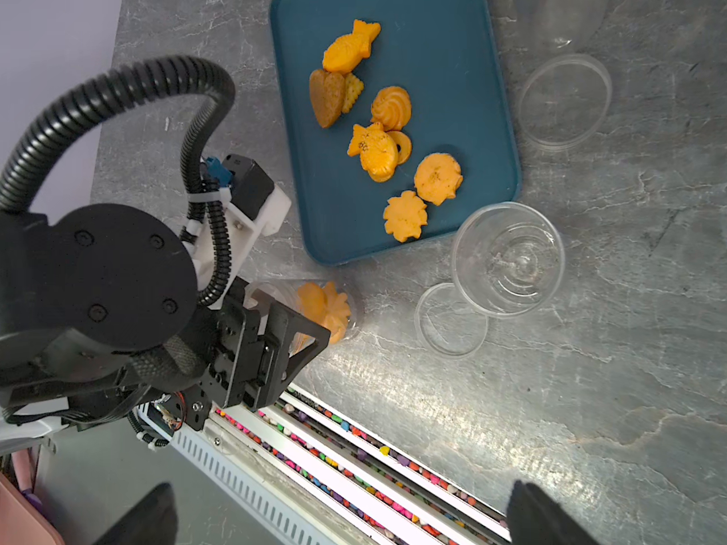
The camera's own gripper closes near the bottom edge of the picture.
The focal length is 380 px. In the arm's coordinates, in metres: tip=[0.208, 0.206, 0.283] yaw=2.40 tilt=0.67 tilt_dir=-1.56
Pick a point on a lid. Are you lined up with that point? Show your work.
Lid: at (569, 87)
Going straight down, the gripper lands at: (492, 357)
Gap right in the image ≈ 0.056 m
Gap up in the image ≈ 0.205 m
Image right, in the arm's axes = (cos(yaw), sin(yaw)) = (cos(2.40), sin(2.40)) = (-0.737, 0.675)
Image up, in the arm's axes = (-sin(yaw), cos(yaw)) = (-0.675, -0.737)
Move = gap right × image right + gap up × image up = 0.056 × (-0.737, 0.675) + 0.205 × (-0.675, -0.737) = (-0.180, -0.113) m
New position = tip + move = (0.208, 0.206) + (-0.180, -0.113) = (0.028, 0.093) m
Distance to move = √((-0.180)² + (-0.113)²) = 0.213 m
Lined up (within 0.02 m)? 0.213 ≥ 0.02, so no
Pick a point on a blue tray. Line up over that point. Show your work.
Blue tray: at (432, 56)
Going straight down, the gripper lands at: (492, 357)
Gap right in the image ≈ -0.054 m
Gap up in the image ≈ 0.257 m
Image right, in the arm's axes = (cos(yaw), sin(yaw)) = (cos(2.40), sin(2.40)) = (-0.737, 0.675)
Image up, in the arm's axes = (-sin(yaw), cos(yaw)) = (-0.675, -0.737)
Move = gap right × image right + gap up × image up = -0.054 × (-0.737, 0.675) + 0.257 × (-0.675, -0.737) = (-0.134, -0.226) m
New position = tip + move = (0.208, 0.206) + (-0.134, -0.226) = (0.074, -0.020) m
Distance to move = √((-0.134)² + (-0.226)²) = 0.263 m
Lined up before moving (within 0.02 m)? 0.263 ≥ 0.02, so no
